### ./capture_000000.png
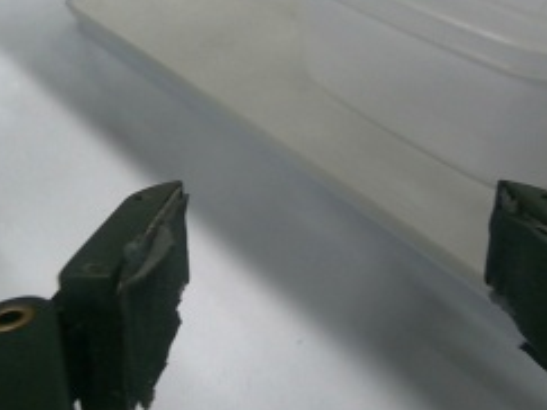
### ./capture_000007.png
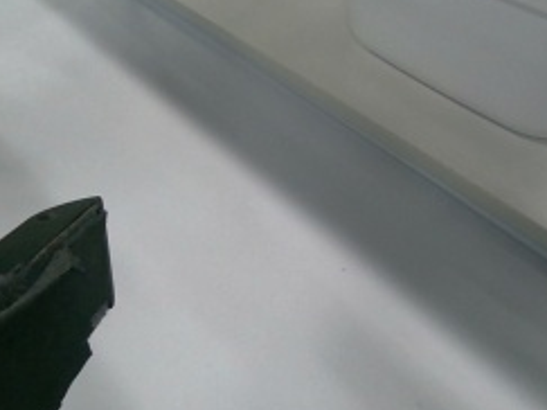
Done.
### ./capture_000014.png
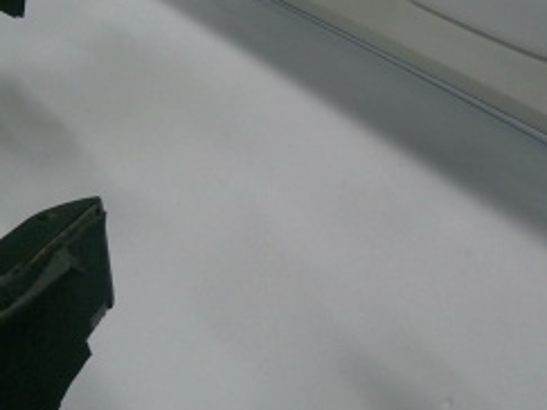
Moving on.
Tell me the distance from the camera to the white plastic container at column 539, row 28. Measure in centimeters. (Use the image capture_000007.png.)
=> 13.8 cm.
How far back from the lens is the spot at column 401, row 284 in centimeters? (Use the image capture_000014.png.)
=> 17.8 cm.
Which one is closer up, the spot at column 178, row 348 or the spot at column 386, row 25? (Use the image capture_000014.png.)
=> The spot at column 178, row 348.
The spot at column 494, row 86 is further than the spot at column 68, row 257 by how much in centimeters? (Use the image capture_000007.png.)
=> 8.9 cm.
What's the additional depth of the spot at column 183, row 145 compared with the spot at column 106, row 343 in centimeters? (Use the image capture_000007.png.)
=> 4.8 cm.
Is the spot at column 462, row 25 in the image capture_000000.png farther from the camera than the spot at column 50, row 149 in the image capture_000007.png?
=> No.
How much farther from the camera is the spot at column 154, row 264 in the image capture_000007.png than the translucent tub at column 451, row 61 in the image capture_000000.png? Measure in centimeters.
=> 5.3 cm.
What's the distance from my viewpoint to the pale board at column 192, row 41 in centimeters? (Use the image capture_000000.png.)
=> 23.5 cm.
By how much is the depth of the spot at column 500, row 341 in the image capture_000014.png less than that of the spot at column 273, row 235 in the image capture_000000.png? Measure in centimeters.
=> 2.5 cm.
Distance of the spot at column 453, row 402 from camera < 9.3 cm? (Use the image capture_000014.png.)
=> No.
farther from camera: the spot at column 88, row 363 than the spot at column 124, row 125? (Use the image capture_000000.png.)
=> No.
